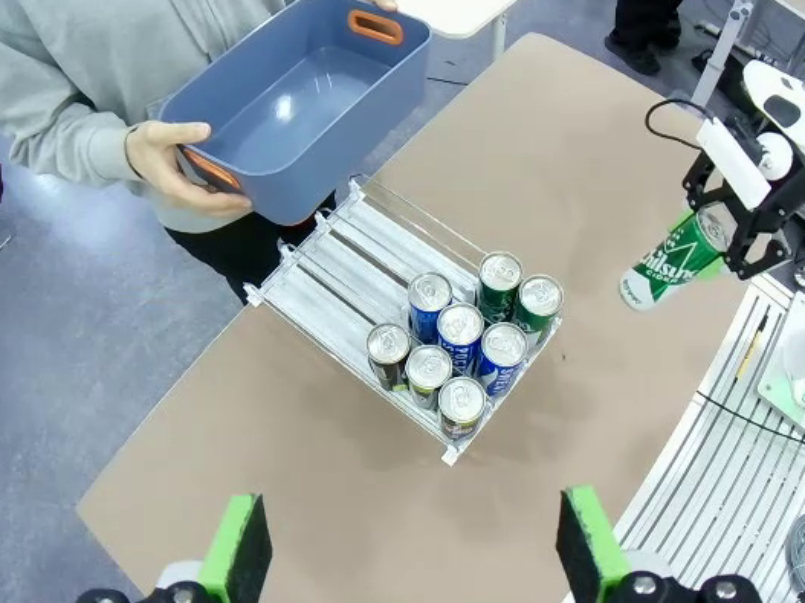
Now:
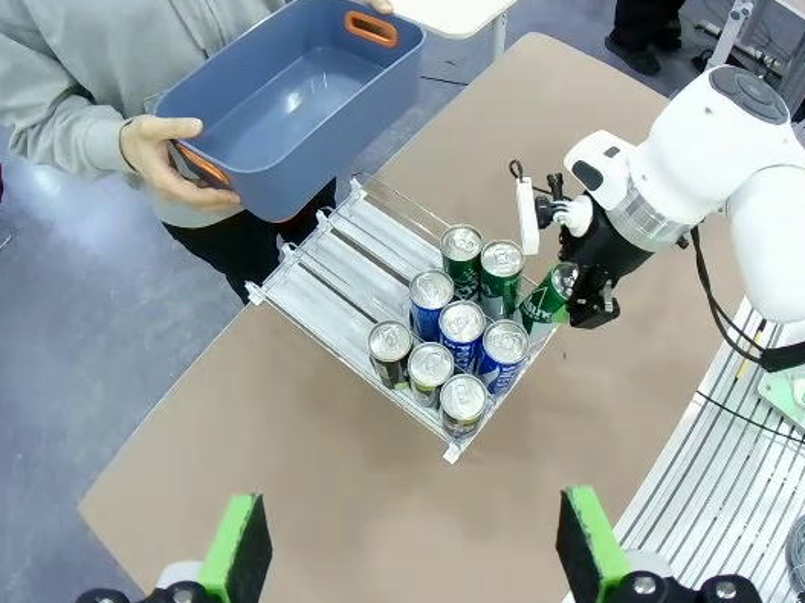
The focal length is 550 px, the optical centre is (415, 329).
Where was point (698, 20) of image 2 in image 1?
[698, 20]
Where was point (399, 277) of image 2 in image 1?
[397, 278]
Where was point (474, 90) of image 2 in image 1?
[473, 90]
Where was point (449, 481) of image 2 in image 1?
[449, 483]
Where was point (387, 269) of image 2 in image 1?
[385, 270]
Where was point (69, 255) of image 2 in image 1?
[68, 255]
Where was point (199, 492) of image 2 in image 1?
[198, 493]
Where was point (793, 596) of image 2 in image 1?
[793, 596]
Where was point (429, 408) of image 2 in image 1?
[428, 410]
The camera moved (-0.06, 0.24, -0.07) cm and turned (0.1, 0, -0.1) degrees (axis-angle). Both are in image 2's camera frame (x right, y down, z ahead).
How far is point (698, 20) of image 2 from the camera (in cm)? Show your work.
Same point in image 1: (698, 20)
Lens distortion: too large to triangulate
Estimated depth ≈ 229.8 cm
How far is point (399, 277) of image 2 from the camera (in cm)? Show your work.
Same point in image 1: (397, 278)
Lens distortion: small
With the camera's turn undone = (397, 278) rotated by (-0.1, 0, 0.1) degrees = (397, 279)
Shift in x = 397 - 399 = -2 px, too small to triangulate
Estimated depth ≈ 78.7 cm
